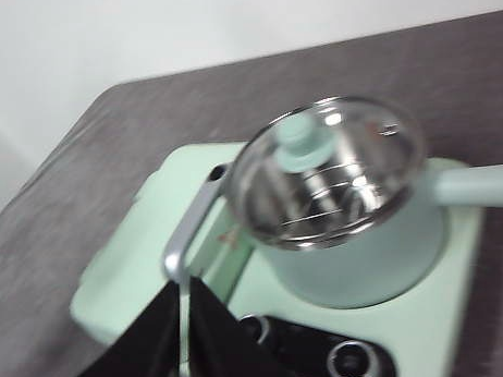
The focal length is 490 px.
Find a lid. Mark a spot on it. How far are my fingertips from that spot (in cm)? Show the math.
Where the fingertips would meet: pixel (185, 296), depth ≈ 12.3 cm
Lid: pixel (333, 166), depth ≈ 38.2 cm
Forward = object depth - fingertip depth = 38.2 - 12.3 = 25.9 cm
Right of the fingertips ≈ 11.7 cm
Down from the fingertips ≈ -3.9 cm
Straight-line distance = sqrt(forward^2 + right^2 + down^2) = sqrt(25.9^2 + 11.7^2 + (-3.9)^2) = 28.7 cm
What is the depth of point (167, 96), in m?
0.961
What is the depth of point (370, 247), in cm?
34.2
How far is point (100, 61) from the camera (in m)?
1.114
